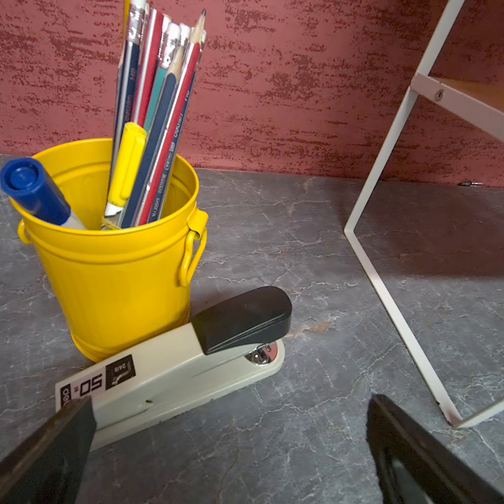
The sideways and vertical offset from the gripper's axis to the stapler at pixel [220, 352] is 0.004 m left and 0.036 m down.
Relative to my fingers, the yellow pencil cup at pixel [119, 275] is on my left.
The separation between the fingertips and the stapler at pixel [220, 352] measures 0.069 m.
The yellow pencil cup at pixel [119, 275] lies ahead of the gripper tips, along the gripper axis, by 0.060 m.
